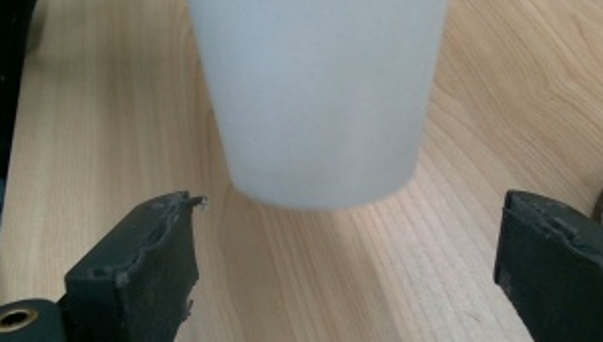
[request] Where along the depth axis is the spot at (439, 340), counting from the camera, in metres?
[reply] about 0.165 metres
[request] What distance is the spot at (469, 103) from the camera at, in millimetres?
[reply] about 235 millimetres
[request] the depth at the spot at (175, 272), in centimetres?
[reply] about 8.7 centimetres
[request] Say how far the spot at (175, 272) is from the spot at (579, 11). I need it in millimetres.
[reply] about 290 millimetres
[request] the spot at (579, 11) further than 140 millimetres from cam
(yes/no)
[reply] yes
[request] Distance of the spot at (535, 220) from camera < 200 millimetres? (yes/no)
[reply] yes
